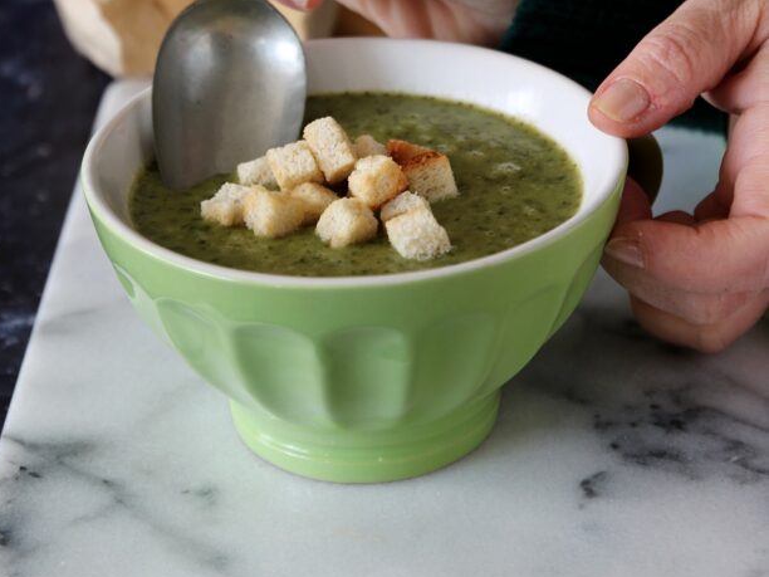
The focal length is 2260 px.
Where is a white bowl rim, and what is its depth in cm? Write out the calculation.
Location: (343, 280)
Endpoints: (104, 218), (621, 180)
Size in the image = √((621 - 104)² + (218 - 180)²) = 518 px
True size ≈ 12.8 cm
Depth = focal length × true size / size in the image = 2260 × 12.8 / 518 = 55.8 cm
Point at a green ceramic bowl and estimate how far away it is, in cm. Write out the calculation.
Location: (372, 328)
Endpoints: (186, 360), (622, 182)
Size in the image = √((622 - 186)² + (360 - 182)²) = 471 px
True size ≈ 11.8 cm
Depth = focal length × true size / size in the image = 2260 × 11.8 / 471 = 56.6 cm
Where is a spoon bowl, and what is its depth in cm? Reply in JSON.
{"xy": [228, 86], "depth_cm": 64.6}
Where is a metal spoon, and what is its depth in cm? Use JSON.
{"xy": [240, 28], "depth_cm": 65.1}
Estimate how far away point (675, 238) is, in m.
0.61
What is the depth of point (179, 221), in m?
0.60
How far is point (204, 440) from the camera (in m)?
0.61
